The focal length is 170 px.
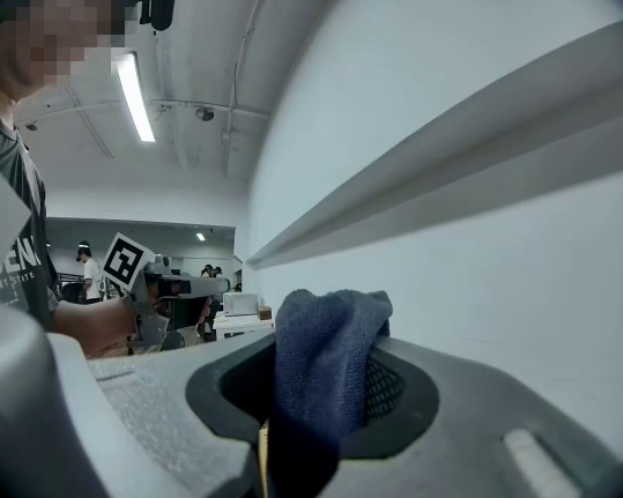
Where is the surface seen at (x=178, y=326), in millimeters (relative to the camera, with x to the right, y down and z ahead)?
(-214, 125, 232)

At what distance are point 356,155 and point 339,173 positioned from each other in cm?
8.1

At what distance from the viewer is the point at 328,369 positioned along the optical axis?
81 mm

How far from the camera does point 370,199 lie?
0.569 meters

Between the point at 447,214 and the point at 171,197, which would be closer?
the point at 447,214

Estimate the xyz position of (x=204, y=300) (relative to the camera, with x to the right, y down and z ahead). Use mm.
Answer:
(-175, 85, 255)

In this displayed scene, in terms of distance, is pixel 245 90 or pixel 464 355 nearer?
pixel 464 355

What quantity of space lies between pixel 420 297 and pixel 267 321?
1.578 meters

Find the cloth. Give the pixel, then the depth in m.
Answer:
(319, 381), 0.081 m

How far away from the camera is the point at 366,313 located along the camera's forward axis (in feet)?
0.292

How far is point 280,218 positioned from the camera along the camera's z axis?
0.998 meters

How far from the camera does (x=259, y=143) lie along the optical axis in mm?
2045

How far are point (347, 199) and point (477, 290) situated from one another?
0.452 metres

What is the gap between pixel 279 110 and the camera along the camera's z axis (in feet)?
4.132

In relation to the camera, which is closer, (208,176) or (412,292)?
(412,292)

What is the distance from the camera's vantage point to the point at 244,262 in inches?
107.71

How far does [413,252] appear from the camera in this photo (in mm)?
434

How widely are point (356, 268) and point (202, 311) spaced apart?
0.519 meters
